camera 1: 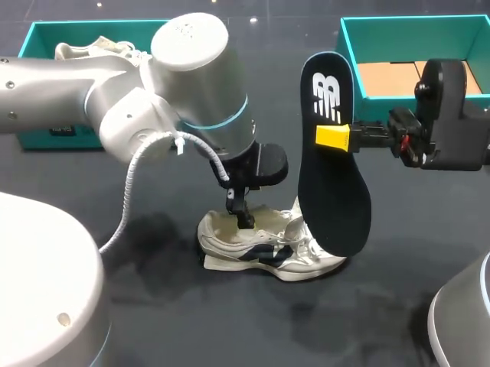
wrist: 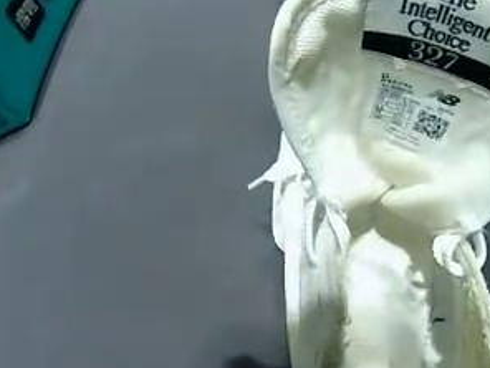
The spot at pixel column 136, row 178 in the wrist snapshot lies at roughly 254 millimeters from the camera.
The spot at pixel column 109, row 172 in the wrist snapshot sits 261 millimeters from the camera.
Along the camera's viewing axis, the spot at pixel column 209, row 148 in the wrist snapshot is 252 millimeters out.
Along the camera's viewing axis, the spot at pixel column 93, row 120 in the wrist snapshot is 290 millimeters out.
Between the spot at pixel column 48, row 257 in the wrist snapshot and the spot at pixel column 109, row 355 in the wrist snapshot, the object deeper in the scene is the spot at pixel column 48, row 257 in the wrist snapshot.
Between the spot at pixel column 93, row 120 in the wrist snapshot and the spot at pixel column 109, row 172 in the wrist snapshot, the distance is 64 millimeters.
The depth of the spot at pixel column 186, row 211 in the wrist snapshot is 235 millimeters.
